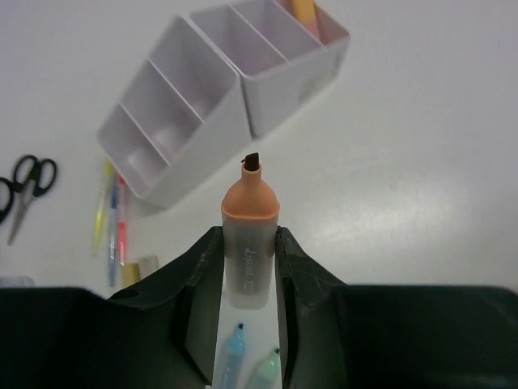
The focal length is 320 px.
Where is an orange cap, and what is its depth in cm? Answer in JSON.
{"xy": [251, 200], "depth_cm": 12.3}
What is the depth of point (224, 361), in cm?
33.5
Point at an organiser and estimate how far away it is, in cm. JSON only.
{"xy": [232, 68], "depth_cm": 26.7}
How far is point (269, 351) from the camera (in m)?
0.34
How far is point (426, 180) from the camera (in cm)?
37.4
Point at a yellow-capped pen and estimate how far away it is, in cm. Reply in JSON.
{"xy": [105, 186], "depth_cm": 39.4}
